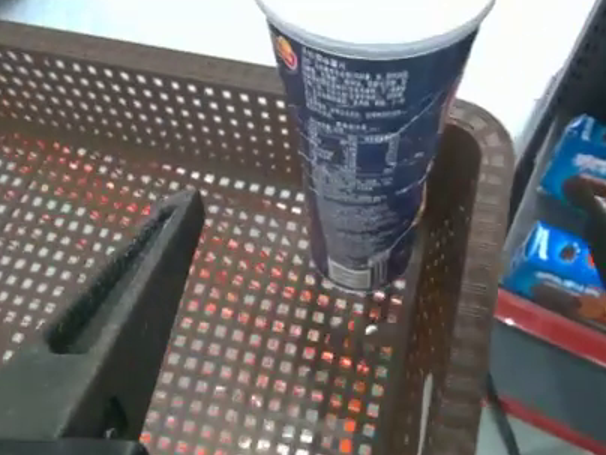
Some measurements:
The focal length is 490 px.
### Between point (50, 188) and point (356, 24), which is further from where the shot was taken? Answer in a sentence.
Point (50, 188), it's more distant.

### Between point (110, 138) and point (243, 413), which is further from where the shot was taken? Answer in a sentence.
Point (110, 138), it's more distant.

### Between point (20, 394) and point (110, 186), which is further from where the shot was taken? Answer in a sentence.
Point (110, 186), it's more distant.

